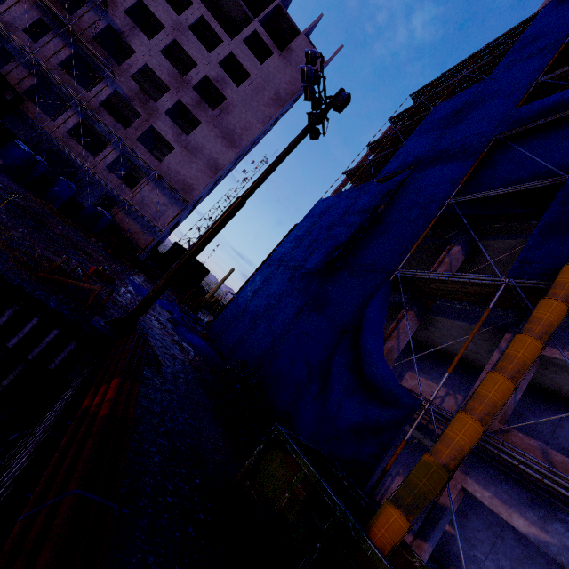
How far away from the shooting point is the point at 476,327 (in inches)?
287

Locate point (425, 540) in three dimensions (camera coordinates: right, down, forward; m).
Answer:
(3.31, 6.01, 6.69)

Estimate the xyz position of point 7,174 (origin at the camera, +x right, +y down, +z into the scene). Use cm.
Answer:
(-2031, -805, 2086)

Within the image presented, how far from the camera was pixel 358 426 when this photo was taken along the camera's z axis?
25.0 feet

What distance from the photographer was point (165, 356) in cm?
1028

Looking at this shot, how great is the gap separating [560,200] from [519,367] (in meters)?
5.92

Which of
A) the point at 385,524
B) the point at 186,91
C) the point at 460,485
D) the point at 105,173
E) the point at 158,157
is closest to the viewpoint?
the point at 385,524

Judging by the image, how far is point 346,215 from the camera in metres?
18.5

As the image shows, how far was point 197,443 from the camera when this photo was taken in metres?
6.47

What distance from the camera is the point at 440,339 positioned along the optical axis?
490 inches

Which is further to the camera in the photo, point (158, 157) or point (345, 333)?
point (158, 157)

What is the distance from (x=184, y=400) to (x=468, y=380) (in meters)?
11.7

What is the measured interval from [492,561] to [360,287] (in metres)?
9.38

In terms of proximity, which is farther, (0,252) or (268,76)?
(268,76)

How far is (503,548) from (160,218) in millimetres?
32017

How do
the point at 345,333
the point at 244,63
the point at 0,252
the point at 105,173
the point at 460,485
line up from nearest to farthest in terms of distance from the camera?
1. the point at 460,485
2. the point at 0,252
3. the point at 345,333
4. the point at 105,173
5. the point at 244,63

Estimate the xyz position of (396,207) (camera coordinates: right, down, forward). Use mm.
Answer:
(5840, -3993, 14773)

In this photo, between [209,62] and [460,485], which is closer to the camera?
[460,485]

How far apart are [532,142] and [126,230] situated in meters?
30.7

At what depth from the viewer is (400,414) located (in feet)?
23.1

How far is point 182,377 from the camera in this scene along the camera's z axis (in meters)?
9.66

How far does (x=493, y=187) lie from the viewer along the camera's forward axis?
11.2 m

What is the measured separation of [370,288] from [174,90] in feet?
98.2
